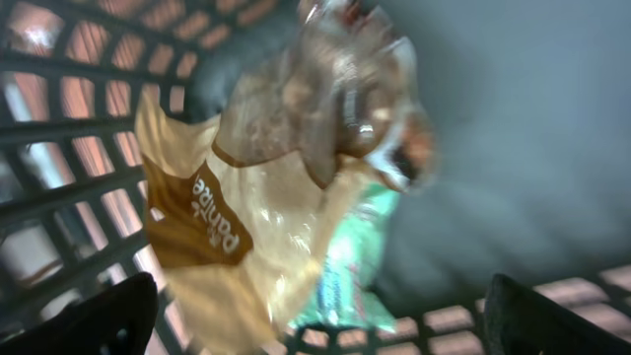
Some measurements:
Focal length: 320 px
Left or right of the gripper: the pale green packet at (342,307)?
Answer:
Right.
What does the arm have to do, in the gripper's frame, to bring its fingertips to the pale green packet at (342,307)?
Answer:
0.7 inches right, then 4.0 inches down, then 3.4 inches forward.
